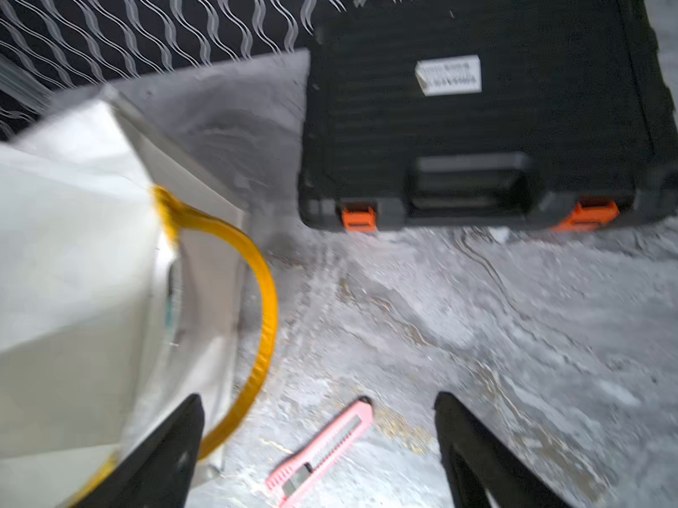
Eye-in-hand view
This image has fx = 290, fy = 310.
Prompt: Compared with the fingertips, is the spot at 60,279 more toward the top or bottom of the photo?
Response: top

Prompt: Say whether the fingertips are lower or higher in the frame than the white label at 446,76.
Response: lower

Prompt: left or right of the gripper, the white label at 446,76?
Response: right

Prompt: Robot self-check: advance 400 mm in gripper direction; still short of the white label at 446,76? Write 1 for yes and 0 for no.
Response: 0

